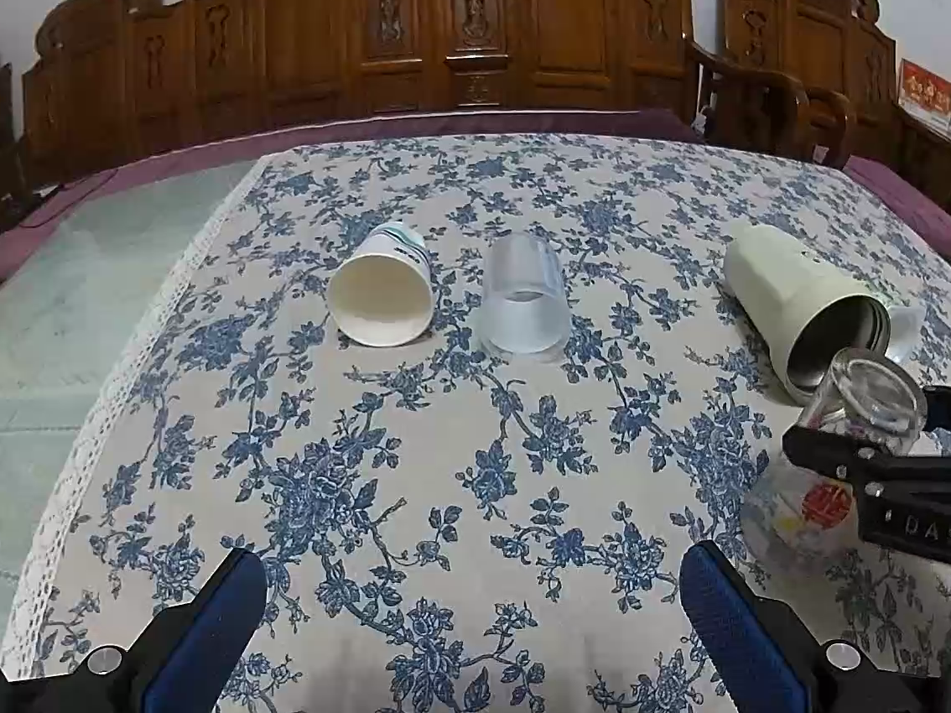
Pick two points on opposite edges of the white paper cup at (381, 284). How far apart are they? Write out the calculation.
Physical size ≈ 7.0 cm
Edges: (350, 256), (428, 327)
Apparent size = sqrt((428 - 350)^2 + (327 - 256)^2) = 105 px
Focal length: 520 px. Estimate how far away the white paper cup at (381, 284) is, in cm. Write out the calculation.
Distance from the camera = focal length * physical size / apparent size = 520 * 7.0 / 105 = 34.7 cm
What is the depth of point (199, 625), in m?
0.080
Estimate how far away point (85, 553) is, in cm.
23.3
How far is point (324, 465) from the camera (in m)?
0.282
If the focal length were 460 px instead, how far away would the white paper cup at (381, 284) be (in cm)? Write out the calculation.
Distance from the camera = focal length * physical size / apparent size = 460 * 7.0 / 105 = 30.7 cm
